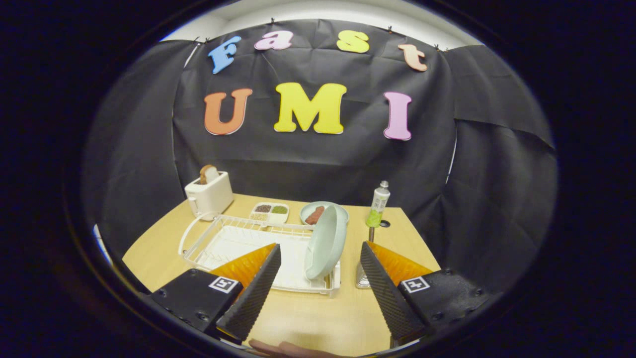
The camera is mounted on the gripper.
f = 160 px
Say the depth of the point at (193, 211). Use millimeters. Around 477 mm.
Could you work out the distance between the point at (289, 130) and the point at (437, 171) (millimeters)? Around 915 mm, point to point.
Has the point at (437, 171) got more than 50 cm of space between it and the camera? yep
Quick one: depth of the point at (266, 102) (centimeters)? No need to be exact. Roughly 67 cm from the viewpoint.
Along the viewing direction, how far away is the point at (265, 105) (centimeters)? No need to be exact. Its depth is about 68 cm.
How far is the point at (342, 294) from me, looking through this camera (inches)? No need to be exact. About 12 in.
